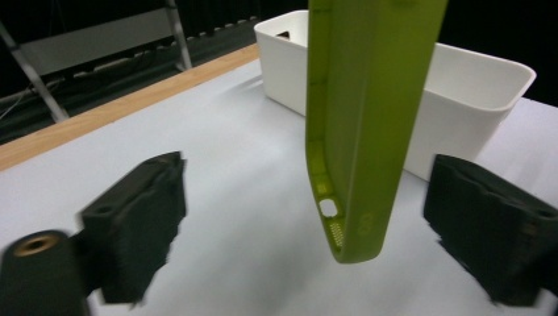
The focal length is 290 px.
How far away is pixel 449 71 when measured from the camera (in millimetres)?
288

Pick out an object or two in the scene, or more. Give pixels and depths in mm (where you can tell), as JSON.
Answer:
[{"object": "bin", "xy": [474, 92], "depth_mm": 278}, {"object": "case", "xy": [362, 132]}]

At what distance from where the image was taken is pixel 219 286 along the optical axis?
211 millimetres

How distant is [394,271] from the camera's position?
0.709 ft

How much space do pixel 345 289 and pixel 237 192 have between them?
129 millimetres

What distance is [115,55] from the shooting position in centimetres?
191.1

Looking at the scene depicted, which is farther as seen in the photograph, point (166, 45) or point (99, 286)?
point (166, 45)

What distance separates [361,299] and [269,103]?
0.270 metres

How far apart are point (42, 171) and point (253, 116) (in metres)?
0.243

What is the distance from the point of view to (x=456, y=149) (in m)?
0.235

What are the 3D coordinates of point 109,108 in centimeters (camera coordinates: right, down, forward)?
(-25.8, -7.6, 43.6)

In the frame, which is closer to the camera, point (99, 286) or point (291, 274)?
point (99, 286)

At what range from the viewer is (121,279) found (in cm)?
6.2

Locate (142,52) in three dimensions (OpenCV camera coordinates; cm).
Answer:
(-95.8, -75.2, 200.9)

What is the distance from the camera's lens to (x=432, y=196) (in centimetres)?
9.1

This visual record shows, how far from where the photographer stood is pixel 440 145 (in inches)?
9.48

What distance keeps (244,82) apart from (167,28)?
1.483 meters
